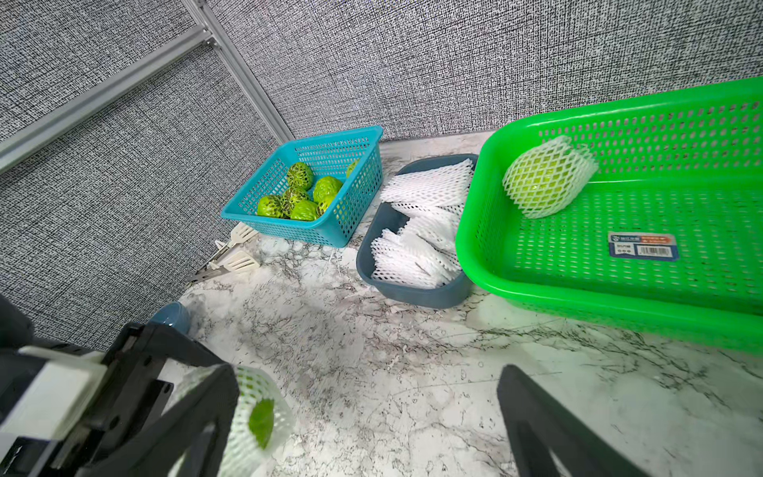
I want to know how far the green basket at [674, 144] is from the camera. Reply in plain English.
Answer: Around 30.3 centimeters.
Sideways, where's the green basket at [674, 144] compared to the fingertips? Reply in plain English.
Answer: My estimate is 34.2 centimeters right.
